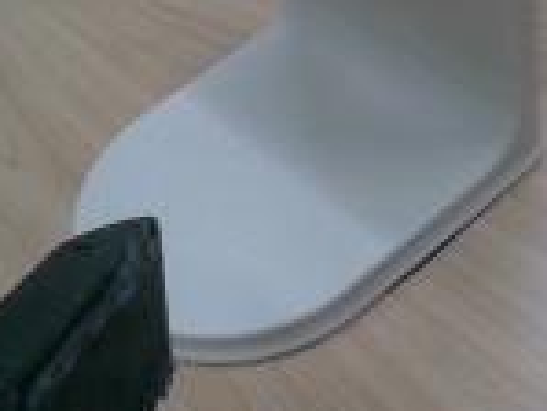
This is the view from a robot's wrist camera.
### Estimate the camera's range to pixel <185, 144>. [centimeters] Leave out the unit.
25.0

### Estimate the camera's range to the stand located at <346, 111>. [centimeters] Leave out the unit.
24.0

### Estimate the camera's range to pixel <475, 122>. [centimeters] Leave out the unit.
21.7

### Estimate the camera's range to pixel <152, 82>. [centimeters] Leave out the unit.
29.1

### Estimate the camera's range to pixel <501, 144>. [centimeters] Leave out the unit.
21.4

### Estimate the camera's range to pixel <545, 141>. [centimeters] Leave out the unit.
23.1

